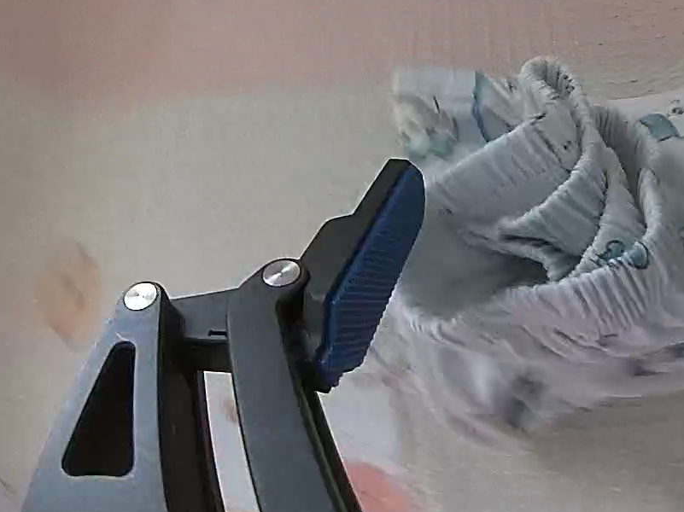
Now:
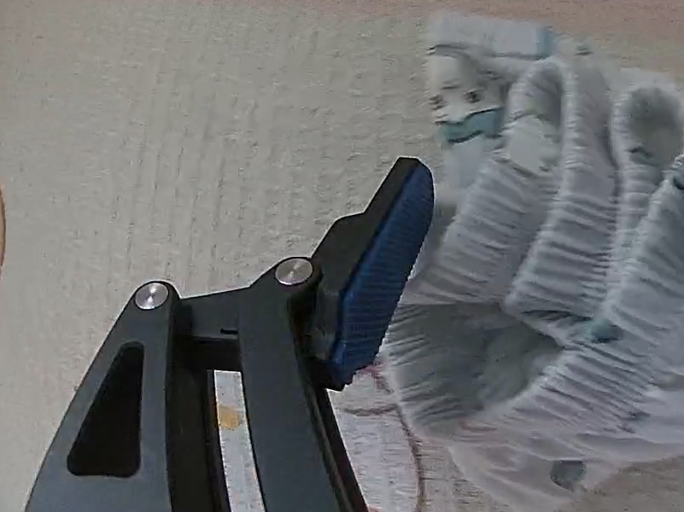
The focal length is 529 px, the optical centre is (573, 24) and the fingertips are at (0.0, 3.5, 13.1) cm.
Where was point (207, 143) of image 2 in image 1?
[244, 203]
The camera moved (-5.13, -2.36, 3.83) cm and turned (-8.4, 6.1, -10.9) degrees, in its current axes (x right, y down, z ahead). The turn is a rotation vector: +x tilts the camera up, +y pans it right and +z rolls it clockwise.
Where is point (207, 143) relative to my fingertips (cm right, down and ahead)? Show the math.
Same point in image 1: (244, 203)
Lens distortion: noticeable, but triangulation still works here
With the camera's turn undone = (244, 203) rotated by (8.4, -6.1, 10.9) degrees = (149, 58)
Disparity in y = 58 - 143 = -85 px
Pixels from centre = 58 - 24 = 34 px
Depth = (focal length * move down - pixels from centre * move ahead) / disparity = (529 * (-2.36) - 34 * 3.83) / (-85) = (-1248.44 - 130.22) / (-85) = -1378.66 / (-85) = 16.2 cm
Right of the camera: about -13.9 cm
Down from the camera: about 4.5 cm
Offset = (right, down, depth) - fingertips = (-13.9, 4.5, 16.2) - (0.0, 3.5, 13.1) = (-13.9, 1.0, 3.1) cm
Between the fingers? no
